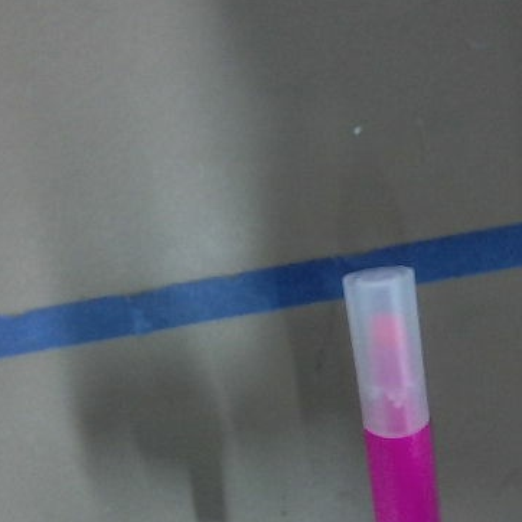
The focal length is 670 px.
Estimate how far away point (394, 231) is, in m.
0.152
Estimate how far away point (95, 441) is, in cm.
16.2
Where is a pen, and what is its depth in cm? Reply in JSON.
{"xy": [381, 296], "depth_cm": 14.7}
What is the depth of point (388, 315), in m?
0.148
